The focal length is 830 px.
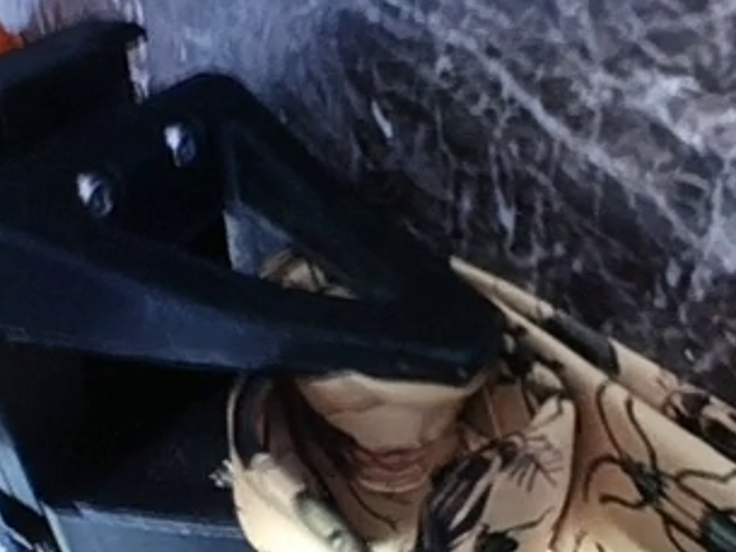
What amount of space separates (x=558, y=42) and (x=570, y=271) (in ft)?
0.103

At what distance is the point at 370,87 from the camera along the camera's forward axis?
139mm

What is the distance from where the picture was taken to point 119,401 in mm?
158

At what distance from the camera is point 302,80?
0.156 m

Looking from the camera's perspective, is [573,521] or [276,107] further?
[276,107]

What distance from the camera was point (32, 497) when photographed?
141 millimetres

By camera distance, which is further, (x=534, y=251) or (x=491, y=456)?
(x=534, y=251)

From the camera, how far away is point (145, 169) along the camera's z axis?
128 mm

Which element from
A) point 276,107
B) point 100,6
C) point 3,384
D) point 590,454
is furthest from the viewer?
point 100,6

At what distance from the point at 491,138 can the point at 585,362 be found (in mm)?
35

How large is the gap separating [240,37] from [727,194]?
0.388 feet

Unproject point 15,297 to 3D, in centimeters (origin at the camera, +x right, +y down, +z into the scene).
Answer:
(-5.1, 0.4, 11.4)

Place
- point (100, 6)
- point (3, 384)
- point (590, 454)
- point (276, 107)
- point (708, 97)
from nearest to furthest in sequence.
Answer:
point (708, 97) → point (590, 454) → point (3, 384) → point (276, 107) → point (100, 6)

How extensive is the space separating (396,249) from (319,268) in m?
0.014

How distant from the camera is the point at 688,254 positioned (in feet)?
0.310

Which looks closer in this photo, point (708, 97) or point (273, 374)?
point (708, 97)

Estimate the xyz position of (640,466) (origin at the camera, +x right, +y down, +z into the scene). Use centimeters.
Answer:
(3.5, 2.5, 10.2)

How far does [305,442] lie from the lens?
0.107 metres

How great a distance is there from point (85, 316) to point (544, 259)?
0.215 feet

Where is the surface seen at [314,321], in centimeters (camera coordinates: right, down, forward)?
(-0.7, 0.6, 10.6)

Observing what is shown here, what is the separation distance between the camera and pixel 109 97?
15.0 cm

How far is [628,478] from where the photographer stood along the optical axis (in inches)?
4.07

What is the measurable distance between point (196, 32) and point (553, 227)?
0.116 m
